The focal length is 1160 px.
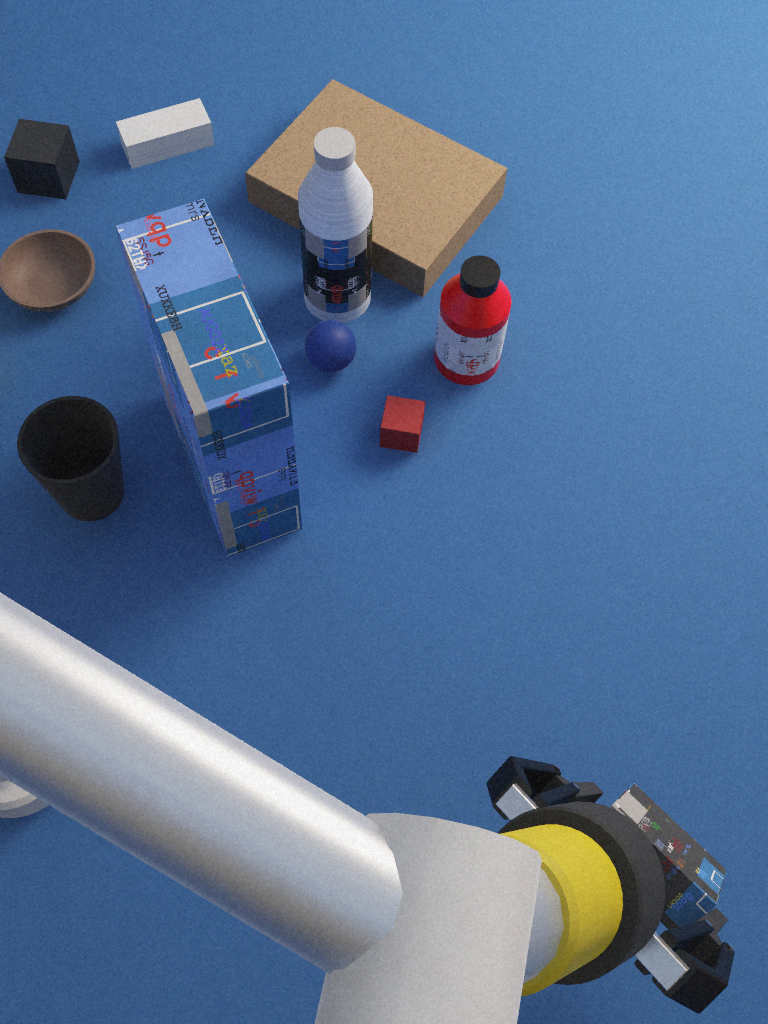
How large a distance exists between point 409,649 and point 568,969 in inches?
16.31

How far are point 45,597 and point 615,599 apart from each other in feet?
1.417

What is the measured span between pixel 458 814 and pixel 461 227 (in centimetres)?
49.0

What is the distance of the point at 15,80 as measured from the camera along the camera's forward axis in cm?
110.0

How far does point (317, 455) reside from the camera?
36.72 inches

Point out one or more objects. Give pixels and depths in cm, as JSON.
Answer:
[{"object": "block", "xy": [165, 133], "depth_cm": 103.9}, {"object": "box", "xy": [216, 373], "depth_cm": 71.3}]

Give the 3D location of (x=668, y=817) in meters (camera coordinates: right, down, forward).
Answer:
(0.178, 0.192, 0.727)

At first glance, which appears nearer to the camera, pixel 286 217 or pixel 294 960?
pixel 294 960

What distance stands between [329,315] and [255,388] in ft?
0.941

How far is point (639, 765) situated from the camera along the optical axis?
0.830m

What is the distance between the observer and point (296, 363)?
970mm

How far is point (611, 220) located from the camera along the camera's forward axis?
1045 mm

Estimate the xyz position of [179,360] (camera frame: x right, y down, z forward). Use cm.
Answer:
(-12.6, -9.4, 71.7)

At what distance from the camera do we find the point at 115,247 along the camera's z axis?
1018 millimetres

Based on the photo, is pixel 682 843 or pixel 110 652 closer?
pixel 682 843

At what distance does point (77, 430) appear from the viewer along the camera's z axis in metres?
0.881

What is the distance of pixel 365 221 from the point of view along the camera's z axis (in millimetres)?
888

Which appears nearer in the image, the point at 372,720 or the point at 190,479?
the point at 372,720
